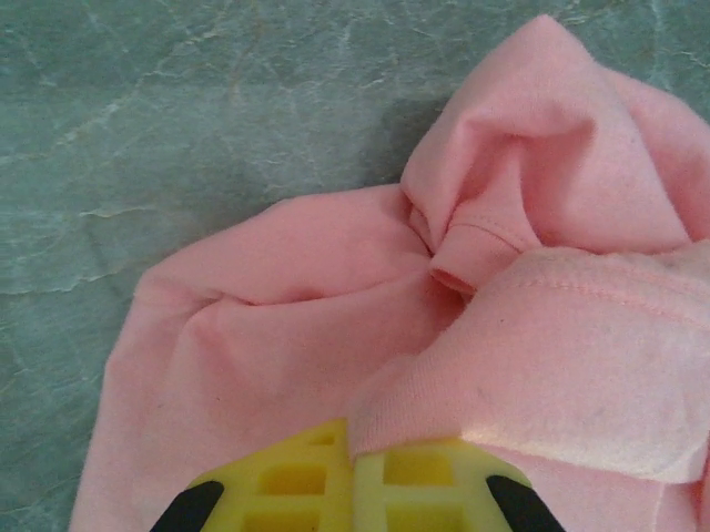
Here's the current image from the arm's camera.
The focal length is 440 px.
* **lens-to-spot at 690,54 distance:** 19.8 centimeters
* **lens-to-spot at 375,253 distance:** 15.1 centimeters
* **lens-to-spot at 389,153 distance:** 16.8 centimeters
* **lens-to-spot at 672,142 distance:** 13.6 centimeters
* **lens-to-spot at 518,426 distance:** 8.0 centimeters
